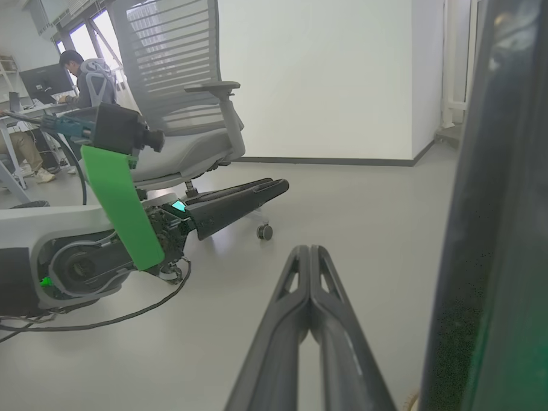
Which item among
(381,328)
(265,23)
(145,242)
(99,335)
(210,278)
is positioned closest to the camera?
(145,242)

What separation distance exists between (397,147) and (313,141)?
0.583 metres

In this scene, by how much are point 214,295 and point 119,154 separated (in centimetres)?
96.0

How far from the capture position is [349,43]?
5.716 ft

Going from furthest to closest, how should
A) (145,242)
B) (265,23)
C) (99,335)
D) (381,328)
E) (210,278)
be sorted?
(265,23)
(210,278)
(99,335)
(381,328)
(145,242)

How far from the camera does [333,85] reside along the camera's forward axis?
6.195ft

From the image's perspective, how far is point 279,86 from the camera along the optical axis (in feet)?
6.994

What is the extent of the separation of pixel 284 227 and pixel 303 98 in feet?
3.307

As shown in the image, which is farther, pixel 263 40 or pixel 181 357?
pixel 263 40

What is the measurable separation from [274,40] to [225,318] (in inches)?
71.25

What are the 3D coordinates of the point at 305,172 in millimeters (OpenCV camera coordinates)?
(240, -257, 2309)

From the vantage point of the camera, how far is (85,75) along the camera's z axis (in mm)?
3488

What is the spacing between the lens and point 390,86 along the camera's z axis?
1.679 m

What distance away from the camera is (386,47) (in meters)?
1.622

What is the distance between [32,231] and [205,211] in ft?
0.368

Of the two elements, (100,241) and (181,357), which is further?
(181,357)

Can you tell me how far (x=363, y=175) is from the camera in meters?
1.995

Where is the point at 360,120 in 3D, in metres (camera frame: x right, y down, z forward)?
(0.532, -0.531, 1.852)

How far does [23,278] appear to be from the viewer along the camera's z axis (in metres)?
0.202

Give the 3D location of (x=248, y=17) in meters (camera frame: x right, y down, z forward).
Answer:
(-0.173, -1.250, 2.080)

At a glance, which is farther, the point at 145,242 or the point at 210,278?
the point at 210,278

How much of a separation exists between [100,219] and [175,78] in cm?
133.1

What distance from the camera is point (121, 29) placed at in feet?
4.671
